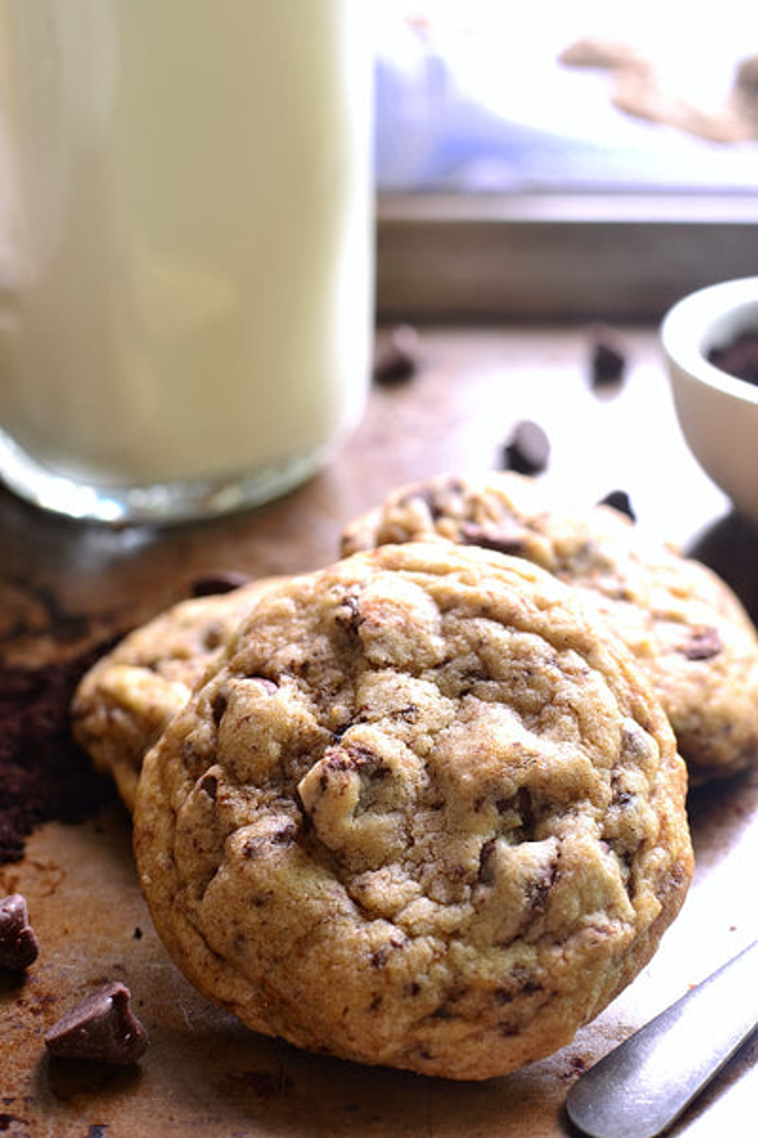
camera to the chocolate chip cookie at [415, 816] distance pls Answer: 27.8 cm or so.
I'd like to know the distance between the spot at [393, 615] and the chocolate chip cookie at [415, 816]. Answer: It's about 2.9 cm.
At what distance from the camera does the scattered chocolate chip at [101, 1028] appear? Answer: The scattered chocolate chip at [101, 1028] sits about 27.8 cm away.
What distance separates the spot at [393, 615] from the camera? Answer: Depth: 29.2 cm.
